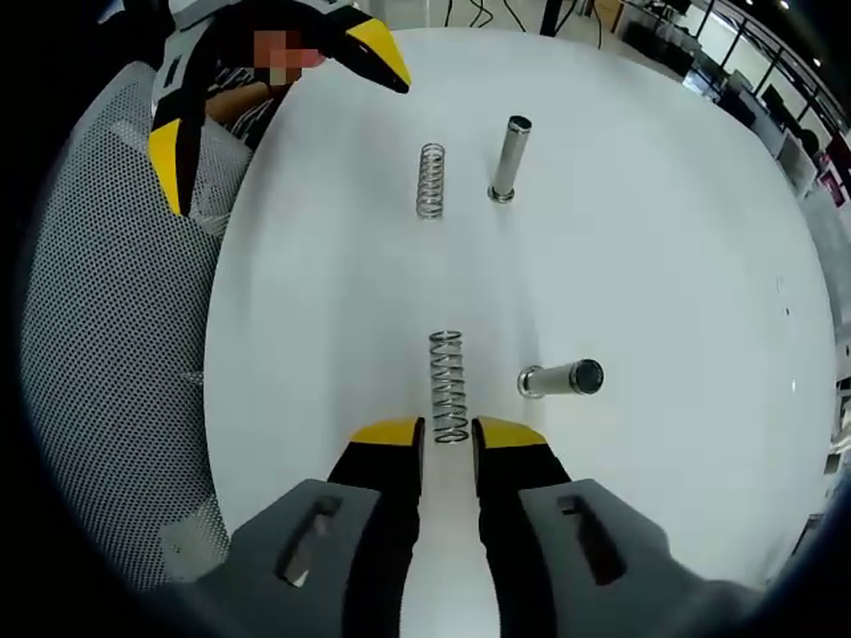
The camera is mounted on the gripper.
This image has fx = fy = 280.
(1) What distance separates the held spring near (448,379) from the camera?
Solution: Roughly 13cm
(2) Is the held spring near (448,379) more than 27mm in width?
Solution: No
